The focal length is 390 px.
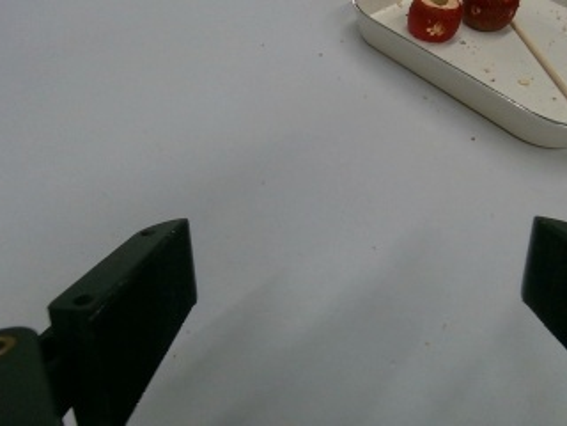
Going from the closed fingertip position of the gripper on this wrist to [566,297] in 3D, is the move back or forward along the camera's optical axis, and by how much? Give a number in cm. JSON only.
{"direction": "back", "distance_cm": 3.9}

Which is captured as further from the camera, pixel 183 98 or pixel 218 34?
pixel 218 34

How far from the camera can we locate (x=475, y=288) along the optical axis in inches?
5.03

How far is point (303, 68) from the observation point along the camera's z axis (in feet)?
0.655

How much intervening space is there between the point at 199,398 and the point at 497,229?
0.119m

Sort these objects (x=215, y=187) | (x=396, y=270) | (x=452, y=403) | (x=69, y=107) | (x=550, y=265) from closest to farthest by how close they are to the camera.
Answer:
(x=550, y=265) → (x=452, y=403) → (x=396, y=270) → (x=215, y=187) → (x=69, y=107)

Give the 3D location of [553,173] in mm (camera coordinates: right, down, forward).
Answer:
(118, -17, 157)

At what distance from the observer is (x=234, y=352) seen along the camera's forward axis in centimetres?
11.8

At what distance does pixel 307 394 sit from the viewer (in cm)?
11.1

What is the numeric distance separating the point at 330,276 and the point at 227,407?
0.167ft

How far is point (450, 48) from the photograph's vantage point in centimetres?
20.6

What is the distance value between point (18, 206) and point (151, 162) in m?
0.049

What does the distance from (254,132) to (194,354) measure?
0.096 metres

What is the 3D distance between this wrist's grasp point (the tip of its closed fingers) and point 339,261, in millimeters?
25

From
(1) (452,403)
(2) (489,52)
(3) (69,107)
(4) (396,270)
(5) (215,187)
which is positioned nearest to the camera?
(1) (452,403)

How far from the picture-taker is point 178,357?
0.387 feet

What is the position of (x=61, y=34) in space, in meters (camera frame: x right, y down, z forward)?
(-0.118, -0.096, 0.217)

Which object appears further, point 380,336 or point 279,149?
point 279,149

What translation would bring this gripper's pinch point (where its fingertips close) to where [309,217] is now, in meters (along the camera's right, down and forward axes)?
(-0.010, -0.006, 0.034)

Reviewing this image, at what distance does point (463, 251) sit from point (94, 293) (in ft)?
0.394

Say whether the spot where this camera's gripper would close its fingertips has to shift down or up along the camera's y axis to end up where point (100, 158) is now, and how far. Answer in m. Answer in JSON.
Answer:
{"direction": "up", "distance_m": 0.030}

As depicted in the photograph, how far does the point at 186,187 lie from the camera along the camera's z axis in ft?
0.510

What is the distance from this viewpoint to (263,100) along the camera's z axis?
7.28 inches

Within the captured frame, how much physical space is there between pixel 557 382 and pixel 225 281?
0.357 ft

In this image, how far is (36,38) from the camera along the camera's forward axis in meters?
0.215

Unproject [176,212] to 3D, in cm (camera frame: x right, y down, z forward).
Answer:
(-4.0, 0.0, 14.9)

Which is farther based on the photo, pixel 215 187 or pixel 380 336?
pixel 215 187
